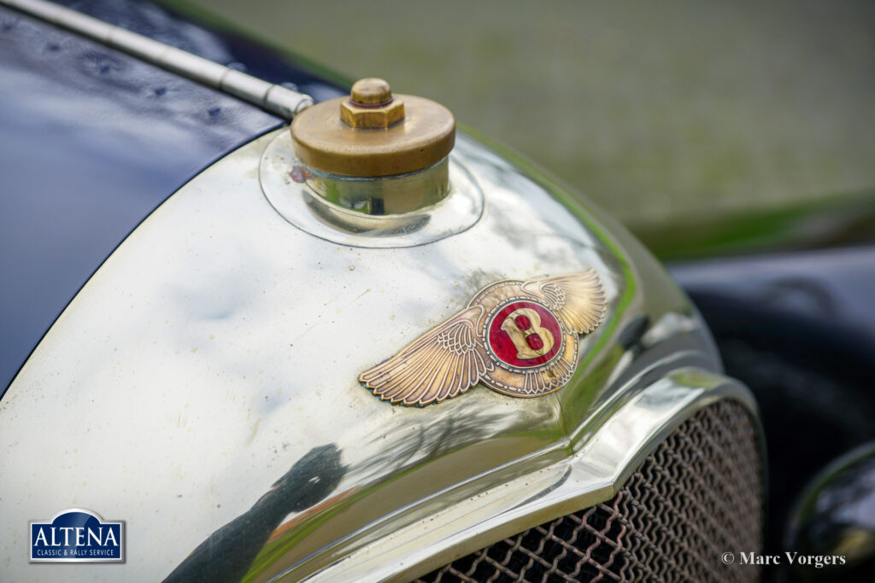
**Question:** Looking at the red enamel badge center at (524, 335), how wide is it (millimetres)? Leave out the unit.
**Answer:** 34

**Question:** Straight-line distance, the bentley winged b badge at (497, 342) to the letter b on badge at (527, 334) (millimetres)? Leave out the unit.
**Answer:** 16

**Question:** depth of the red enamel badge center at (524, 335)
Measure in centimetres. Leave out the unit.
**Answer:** 55.2

